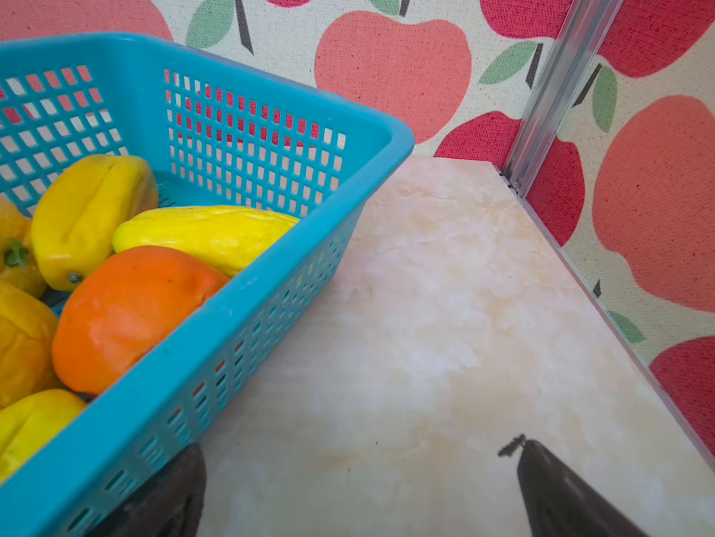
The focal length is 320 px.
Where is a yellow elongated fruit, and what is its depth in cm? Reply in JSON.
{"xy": [104, 189], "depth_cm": 19.4}
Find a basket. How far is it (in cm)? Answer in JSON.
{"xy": [5, 109], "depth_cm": 20.3}
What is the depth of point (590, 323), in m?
0.249
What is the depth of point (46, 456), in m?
0.068
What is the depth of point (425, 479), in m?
0.162
